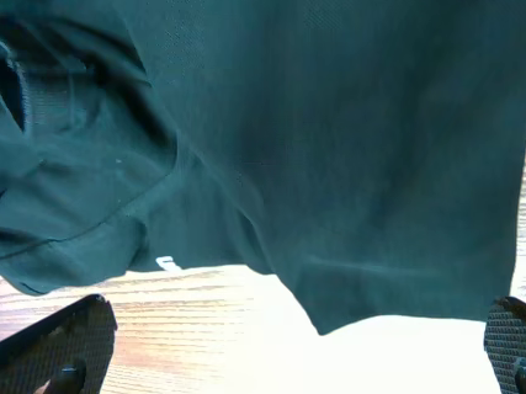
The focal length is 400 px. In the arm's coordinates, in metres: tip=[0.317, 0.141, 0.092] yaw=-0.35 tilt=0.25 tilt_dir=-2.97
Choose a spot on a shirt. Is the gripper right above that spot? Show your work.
Shirt: pixel (315, 111)
Spot straight below the gripper: (344, 150)
Offset right in the image ≈ -0.013 m
Offset up in the image ≈ 0.015 m
Image right, in the arm's axes = (cos(yaw), sin(yaw)) = (cos(-0.35), sin(-0.35)) = (0.939, -0.343)
Image up, in the arm's axes = (-sin(yaw), cos(yaw)) = (0.343, 0.939)
Move = offset right × image right + offset up × image up = -0.013 × (0.939, -0.343) + 0.015 × (0.343, 0.939) = (-0.007, 0.019) m
Goal = tip + move = (0.317, 0.141) + (-0.007, 0.019) = (0.310, 0.160) m
Distance to move = √((-0.007)² + 0.019²) = 0.02025 m
Lined up (within 0.02 m)? 0.02025 ≥ 0.02, so no
